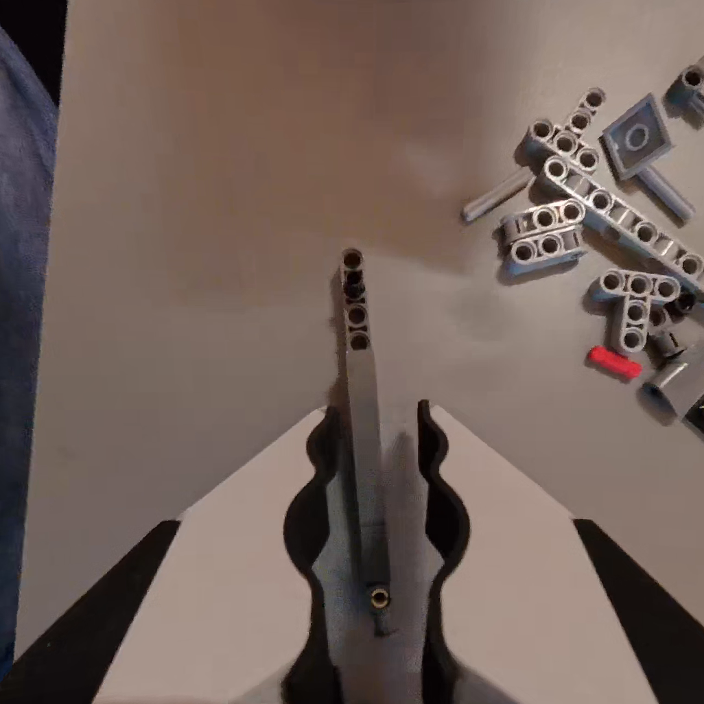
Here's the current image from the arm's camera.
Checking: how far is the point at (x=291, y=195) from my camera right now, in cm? ~18.1 cm
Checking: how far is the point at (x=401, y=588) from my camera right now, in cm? ~15.4 cm
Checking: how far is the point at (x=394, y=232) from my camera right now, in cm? ~17.8 cm
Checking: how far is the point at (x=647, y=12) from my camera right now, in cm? ~19.0 cm
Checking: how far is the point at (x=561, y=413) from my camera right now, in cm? ~16.4 cm
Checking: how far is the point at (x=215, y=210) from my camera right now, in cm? ~18.1 cm
